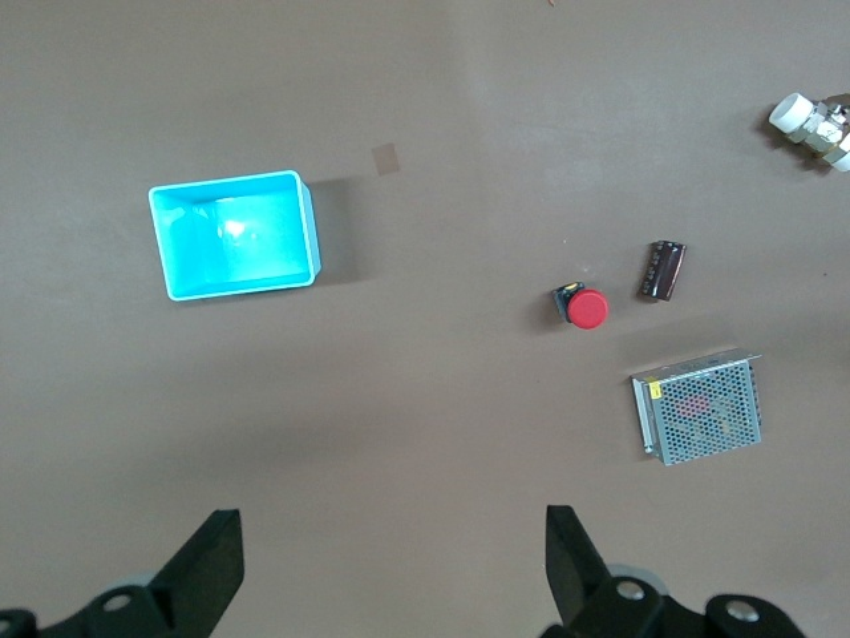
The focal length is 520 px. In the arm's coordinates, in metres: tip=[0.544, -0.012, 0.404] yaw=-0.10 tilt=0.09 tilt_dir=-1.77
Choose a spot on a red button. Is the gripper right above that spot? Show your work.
Red button: at (589, 305)
Going straight down, the gripper lands at: (423, 314)
Error right in the image: about 0.163 m
Error up in the image: about 0.018 m
Image right, in the arm's axes = (cos(yaw), sin(yaw)) = (cos(-0.10), sin(-0.10)) = (0.995, -0.100)
Image up, in the arm's axes = (-sin(yaw), cos(yaw)) = (0.100, 0.995)
Move = error right * image right + error up * image up = 0.163 * (0.995, -0.100) + 0.018 * (0.100, 0.995) = (0.164, 0.002) m
Goal = tip + move = (0.544, -0.012) + (0.164, 0.002) = (0.708, -0.010) m
Length of the move = sqrt(0.164^2 + 0.002^2) = 0.164 m
Lined up (within 0.02 m)? 0.164 >= 0.02, so no
